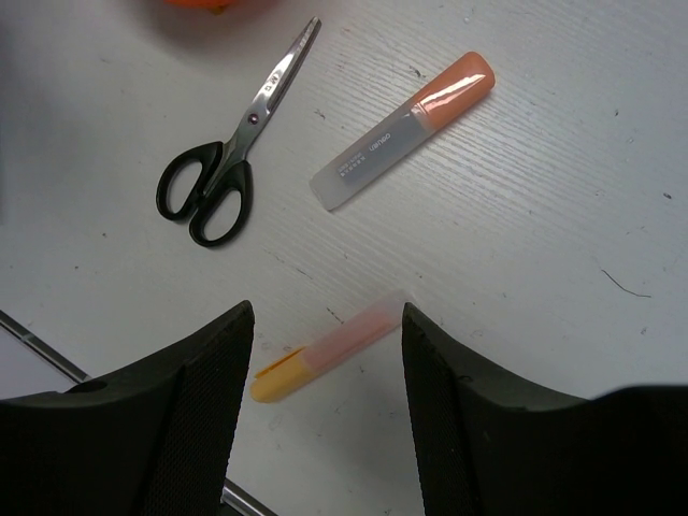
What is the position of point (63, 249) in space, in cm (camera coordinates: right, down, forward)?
(-20.7, -1.1, 30.8)

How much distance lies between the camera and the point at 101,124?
0.959 ft

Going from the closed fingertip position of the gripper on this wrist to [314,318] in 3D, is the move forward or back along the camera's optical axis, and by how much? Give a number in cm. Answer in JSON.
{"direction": "forward", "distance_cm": 12.1}

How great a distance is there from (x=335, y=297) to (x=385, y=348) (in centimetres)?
4.4

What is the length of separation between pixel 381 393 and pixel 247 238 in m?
0.132

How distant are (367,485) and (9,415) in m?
0.267

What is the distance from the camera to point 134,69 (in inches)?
11.15

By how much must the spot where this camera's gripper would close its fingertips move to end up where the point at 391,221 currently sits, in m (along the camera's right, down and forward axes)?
(0.035, -0.042, 0.105)

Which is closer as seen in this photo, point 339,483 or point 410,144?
point 410,144

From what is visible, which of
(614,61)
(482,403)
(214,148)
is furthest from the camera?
(214,148)

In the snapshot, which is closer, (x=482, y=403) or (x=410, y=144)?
(x=482, y=403)

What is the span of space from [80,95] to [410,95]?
9.11 inches

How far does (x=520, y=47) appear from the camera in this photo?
231 millimetres

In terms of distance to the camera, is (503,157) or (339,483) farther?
(339,483)

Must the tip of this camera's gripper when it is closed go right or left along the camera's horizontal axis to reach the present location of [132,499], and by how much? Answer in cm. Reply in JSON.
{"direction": "left", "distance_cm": 2.9}

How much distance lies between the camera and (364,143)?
0.245 m

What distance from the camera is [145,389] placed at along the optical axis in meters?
0.073

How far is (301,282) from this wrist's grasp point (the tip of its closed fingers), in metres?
0.123

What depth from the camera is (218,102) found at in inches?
10.71

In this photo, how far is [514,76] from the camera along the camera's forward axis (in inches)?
9.19

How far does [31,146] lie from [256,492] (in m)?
0.299

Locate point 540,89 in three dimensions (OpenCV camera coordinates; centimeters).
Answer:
(10.8, -9.7, 23.1)

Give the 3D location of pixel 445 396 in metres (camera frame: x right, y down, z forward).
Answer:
(0.020, 0.027, 0.085)

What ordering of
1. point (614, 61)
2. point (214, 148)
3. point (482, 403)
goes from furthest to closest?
point (214, 148), point (614, 61), point (482, 403)

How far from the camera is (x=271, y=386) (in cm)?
26.4

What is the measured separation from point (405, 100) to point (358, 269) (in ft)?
0.342

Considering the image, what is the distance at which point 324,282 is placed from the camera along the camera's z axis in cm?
26.7
